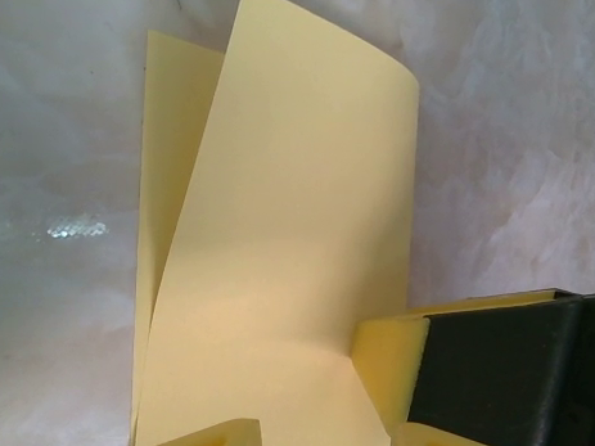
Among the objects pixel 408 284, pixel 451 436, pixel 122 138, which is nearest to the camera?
pixel 451 436

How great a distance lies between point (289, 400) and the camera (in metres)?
0.17

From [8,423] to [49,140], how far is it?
0.06 metres

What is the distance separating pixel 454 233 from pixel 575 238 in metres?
0.16

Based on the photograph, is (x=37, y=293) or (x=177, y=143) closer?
(x=37, y=293)

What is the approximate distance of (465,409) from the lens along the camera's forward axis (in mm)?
110

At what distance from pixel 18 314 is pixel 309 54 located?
11.1cm

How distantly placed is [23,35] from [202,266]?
67mm

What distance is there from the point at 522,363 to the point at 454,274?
12.9cm

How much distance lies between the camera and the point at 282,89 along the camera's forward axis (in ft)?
0.52

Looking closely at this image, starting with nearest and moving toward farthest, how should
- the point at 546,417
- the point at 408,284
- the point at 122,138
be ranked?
the point at 546,417, the point at 122,138, the point at 408,284

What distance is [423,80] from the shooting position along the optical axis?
0.21m

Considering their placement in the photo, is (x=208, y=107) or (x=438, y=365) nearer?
(x=438, y=365)

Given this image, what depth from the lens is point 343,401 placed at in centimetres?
18.3

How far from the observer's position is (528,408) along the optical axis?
104 mm

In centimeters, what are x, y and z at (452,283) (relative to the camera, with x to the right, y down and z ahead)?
(7.3, 2.8, 23.2)

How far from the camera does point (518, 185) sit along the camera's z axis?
0.27 metres

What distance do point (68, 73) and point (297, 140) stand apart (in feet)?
0.23

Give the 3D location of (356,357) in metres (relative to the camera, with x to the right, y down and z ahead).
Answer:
(0.021, 0.047, 0.172)

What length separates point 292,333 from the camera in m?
0.17

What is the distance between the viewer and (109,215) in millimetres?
124

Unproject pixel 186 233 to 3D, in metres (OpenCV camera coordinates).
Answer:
(-0.030, 0.003, 0.138)
